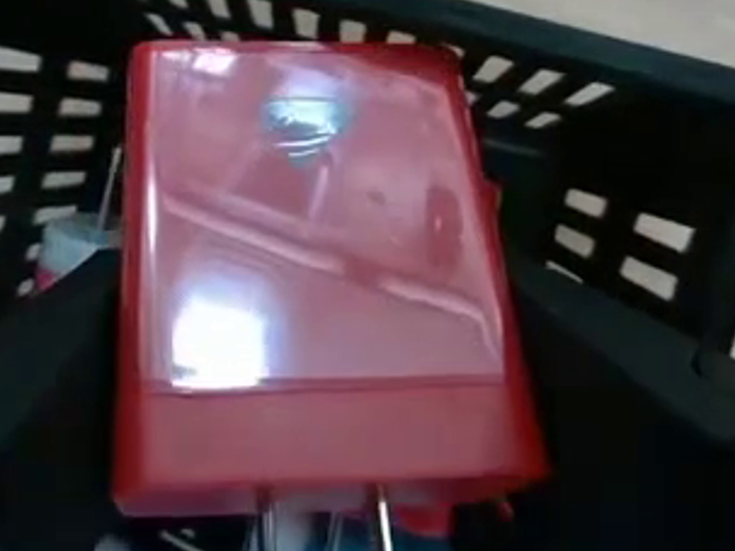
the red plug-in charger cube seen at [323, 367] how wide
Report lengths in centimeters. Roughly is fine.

4 centimeters

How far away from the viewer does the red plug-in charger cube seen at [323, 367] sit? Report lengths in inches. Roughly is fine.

3 inches

